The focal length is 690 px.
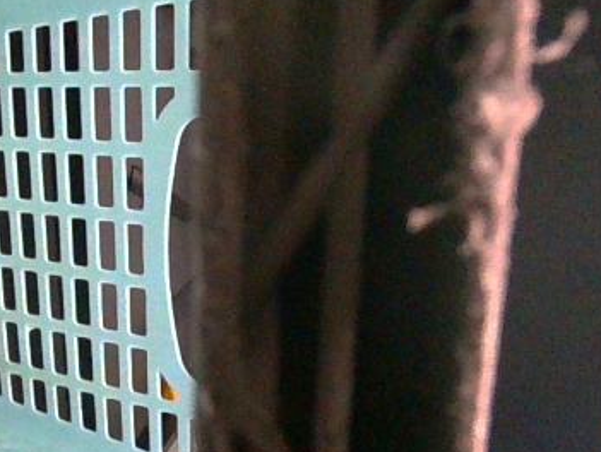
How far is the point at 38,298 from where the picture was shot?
0.305m

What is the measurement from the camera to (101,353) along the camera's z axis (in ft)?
0.958

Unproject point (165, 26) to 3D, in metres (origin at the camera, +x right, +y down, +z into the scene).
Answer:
(-0.050, -0.073, 0.253)

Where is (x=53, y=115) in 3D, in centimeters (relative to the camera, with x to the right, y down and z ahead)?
(-10.4, -4.7, 28.4)

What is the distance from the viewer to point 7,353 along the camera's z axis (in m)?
0.316

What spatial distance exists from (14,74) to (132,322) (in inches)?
4.60

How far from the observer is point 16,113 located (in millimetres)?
291

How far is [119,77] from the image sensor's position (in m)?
0.265

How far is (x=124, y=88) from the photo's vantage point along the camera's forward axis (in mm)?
265

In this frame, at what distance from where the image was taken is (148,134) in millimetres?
262

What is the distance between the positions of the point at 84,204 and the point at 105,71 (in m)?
0.056

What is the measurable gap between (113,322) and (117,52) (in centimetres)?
11.2

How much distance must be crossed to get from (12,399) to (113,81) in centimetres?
18.7

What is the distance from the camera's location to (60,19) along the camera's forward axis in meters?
0.268
